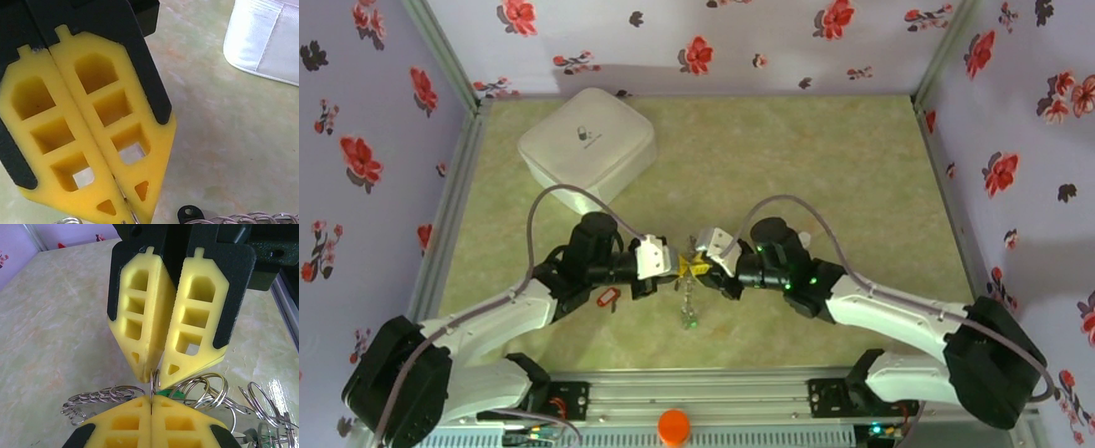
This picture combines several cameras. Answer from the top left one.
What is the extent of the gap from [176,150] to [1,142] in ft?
0.733

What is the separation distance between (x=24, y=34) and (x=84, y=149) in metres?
0.036

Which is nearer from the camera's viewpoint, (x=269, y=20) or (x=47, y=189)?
(x=47, y=189)

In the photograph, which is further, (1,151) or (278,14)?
(278,14)

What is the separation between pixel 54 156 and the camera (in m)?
0.085

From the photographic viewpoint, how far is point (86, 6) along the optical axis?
86 millimetres

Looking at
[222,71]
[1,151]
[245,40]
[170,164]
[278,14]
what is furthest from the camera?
[222,71]

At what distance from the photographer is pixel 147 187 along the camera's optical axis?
0.092 metres

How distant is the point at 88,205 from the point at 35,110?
0.108 ft

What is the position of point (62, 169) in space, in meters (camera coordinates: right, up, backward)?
(-0.027, -0.017, -0.090)

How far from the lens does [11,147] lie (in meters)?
0.082

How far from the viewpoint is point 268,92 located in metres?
0.356

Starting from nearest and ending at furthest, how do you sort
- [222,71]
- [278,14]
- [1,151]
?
[1,151] → [278,14] → [222,71]

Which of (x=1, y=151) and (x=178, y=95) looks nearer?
(x=1, y=151)

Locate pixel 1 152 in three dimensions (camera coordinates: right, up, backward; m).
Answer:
(-0.041, -0.011, -0.082)

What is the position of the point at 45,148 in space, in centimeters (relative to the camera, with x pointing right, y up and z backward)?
(-3.1, -1.1, -8.7)

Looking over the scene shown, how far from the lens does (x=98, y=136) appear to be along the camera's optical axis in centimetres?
8.8

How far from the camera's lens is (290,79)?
14.16 inches

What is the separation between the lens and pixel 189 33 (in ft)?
1.420

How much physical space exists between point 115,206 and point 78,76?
0.133 ft

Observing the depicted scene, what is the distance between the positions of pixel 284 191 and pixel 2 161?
0.833 feet

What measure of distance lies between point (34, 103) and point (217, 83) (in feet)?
0.979

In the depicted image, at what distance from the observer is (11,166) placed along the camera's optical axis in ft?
0.271
